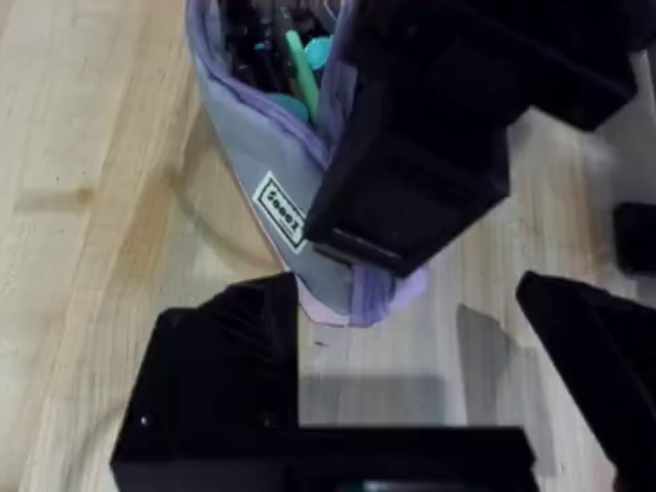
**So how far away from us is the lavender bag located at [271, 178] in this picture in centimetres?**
24.4

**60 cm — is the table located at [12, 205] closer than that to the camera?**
yes

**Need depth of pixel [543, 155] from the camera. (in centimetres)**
33.3

